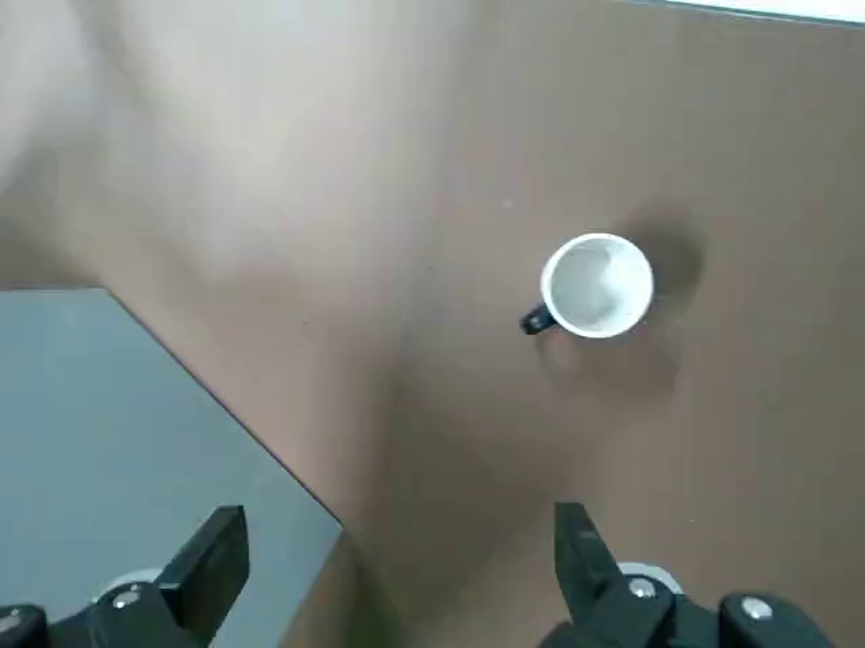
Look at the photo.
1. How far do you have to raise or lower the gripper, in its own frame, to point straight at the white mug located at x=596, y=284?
5.3 cm up
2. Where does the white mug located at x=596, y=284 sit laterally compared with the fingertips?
17.9 cm to the right
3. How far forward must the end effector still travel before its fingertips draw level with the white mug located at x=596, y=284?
40.7 cm
